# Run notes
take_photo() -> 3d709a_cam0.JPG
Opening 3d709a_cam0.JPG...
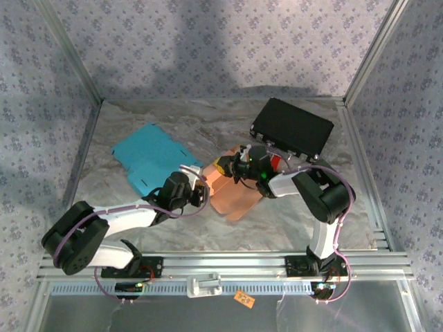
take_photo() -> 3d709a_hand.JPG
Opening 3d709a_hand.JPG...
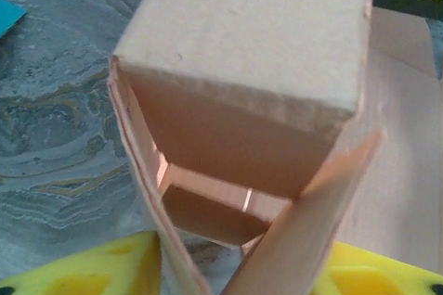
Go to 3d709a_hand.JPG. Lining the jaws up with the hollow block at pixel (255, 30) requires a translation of 0.6 cm to the right and 5.8 cm up.
